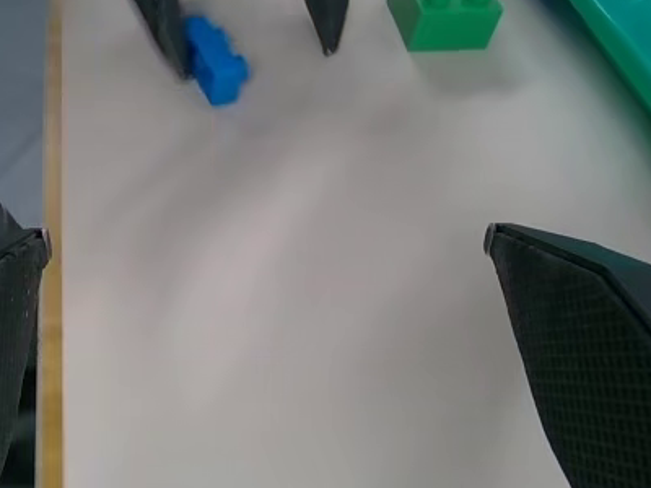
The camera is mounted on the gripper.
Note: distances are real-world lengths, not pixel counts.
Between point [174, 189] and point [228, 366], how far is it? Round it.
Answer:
approximately 6 centimeters
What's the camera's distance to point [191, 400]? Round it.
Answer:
approximately 16 centimeters
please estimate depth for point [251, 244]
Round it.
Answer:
approximately 19 centimeters
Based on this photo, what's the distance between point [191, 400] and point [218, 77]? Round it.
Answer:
approximately 10 centimeters
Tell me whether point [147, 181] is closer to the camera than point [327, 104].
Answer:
yes
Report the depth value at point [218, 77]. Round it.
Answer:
approximately 21 centimeters
